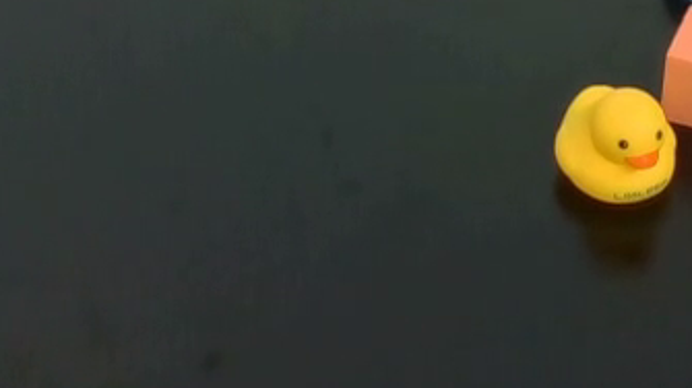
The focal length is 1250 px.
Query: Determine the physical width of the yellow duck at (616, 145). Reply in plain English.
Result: Somewhere near 4.6 centimeters.
